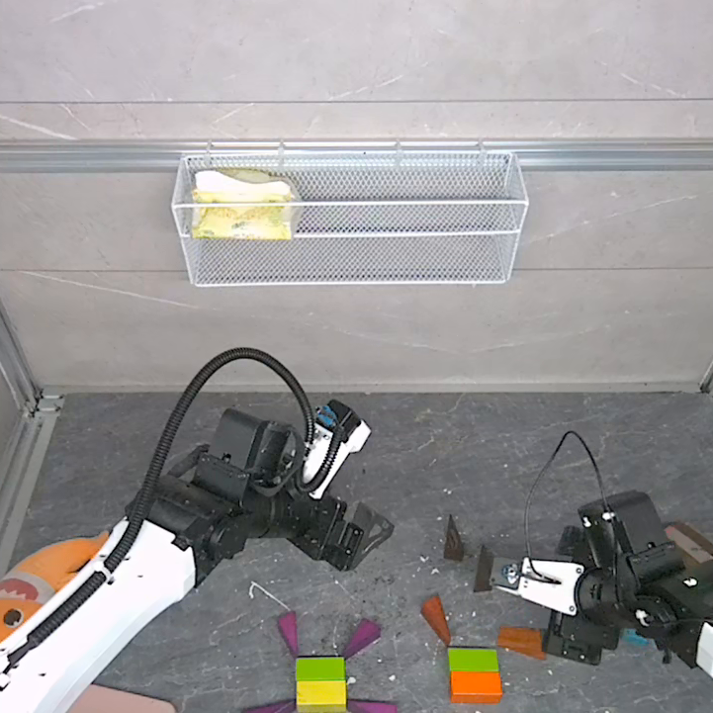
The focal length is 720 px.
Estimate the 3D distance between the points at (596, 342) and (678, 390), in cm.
19.8
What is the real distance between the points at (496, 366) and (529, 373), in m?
0.060
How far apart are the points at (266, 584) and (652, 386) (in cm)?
76.8
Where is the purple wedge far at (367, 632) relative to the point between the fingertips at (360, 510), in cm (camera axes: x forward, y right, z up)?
14.0, 1.4, -16.9
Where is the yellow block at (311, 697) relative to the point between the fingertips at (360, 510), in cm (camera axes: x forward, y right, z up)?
7.3, -5.7, -23.0
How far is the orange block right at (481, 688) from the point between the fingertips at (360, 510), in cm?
28.2
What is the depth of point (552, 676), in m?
0.917
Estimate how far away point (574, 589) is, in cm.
74.7
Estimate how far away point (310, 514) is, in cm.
69.2
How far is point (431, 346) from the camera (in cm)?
120.0
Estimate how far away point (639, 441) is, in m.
1.168
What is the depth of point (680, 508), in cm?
108.2
